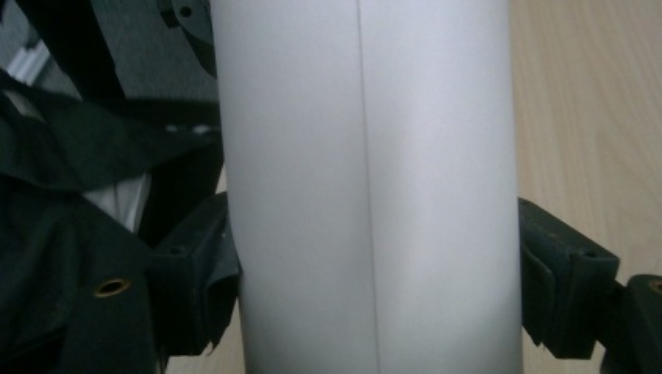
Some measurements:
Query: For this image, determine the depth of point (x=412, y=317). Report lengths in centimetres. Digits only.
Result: 6.2
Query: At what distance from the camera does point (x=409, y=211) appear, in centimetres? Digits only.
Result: 6.1
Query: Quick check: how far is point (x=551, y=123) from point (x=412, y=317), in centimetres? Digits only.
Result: 22.9
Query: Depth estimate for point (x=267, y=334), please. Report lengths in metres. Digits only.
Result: 0.069
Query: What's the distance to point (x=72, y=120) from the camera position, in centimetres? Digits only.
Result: 30.8
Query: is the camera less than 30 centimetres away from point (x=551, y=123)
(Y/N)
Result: Y
